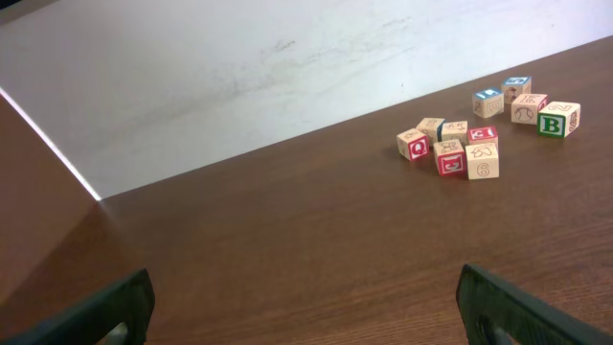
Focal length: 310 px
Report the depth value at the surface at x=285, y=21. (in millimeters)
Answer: 527
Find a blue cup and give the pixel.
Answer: no blue cup in this image
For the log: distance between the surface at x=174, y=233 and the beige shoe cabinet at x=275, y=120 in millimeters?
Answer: not in frame
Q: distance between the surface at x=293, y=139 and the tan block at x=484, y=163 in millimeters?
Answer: 369
